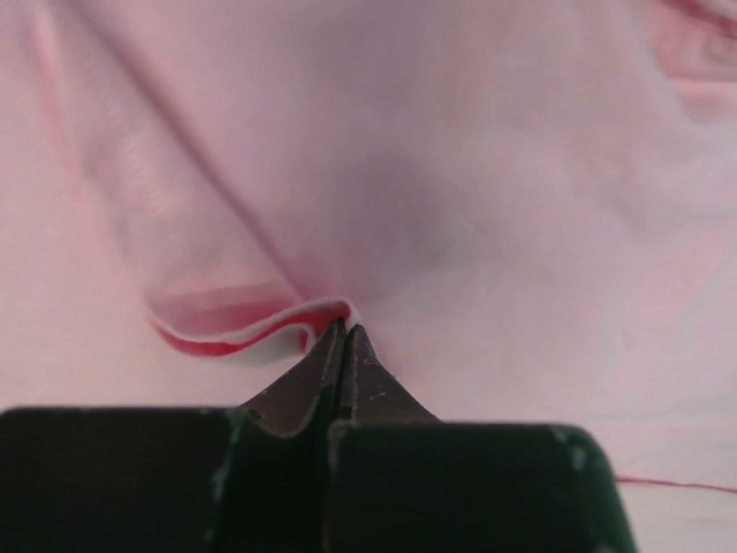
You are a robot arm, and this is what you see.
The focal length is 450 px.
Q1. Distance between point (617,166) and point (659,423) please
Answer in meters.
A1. Approx. 0.181 meters.

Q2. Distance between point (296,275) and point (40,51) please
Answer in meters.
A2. Approx. 0.092 meters.

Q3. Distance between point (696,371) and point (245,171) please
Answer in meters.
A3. Approx. 0.265 meters.

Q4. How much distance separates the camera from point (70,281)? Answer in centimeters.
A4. Approx. 13.8 centimeters.

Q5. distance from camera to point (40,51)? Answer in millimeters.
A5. Approx. 109 millimeters.

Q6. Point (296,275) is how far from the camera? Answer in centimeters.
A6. Approx. 15.8 centimeters.

